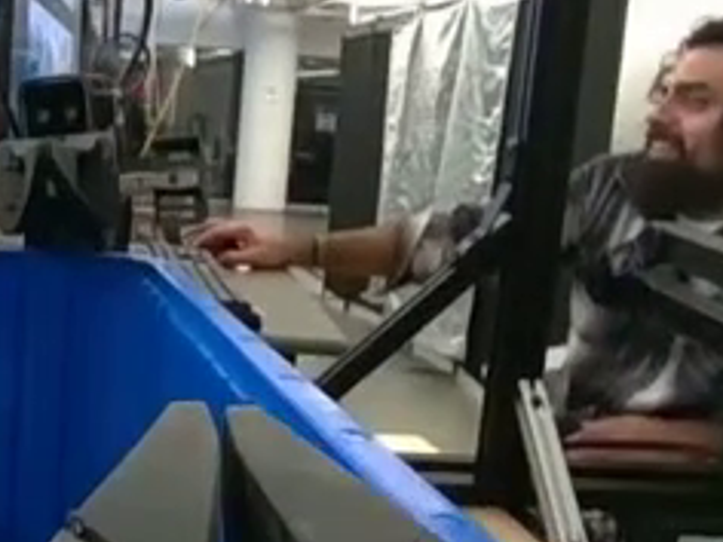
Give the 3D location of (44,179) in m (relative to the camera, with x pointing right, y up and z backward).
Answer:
(-0.192, 0.056, -0.581)

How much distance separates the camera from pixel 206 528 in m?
0.074

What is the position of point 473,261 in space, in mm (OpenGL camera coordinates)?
(87, 8, -871)

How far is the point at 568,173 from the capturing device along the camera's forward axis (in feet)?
2.646

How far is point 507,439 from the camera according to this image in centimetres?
82.7

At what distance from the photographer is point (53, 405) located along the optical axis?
2.001 feet

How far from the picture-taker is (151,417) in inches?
19.73

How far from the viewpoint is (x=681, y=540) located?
92.3cm

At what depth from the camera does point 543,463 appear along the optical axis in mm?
761

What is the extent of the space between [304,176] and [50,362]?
4.834 m

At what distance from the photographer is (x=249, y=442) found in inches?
3.68

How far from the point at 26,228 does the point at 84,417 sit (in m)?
0.127

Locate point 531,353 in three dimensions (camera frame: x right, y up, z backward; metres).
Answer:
(0.129, -0.066, -0.846)

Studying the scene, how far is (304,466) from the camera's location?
0.089 metres

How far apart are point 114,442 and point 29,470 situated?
0.074 metres
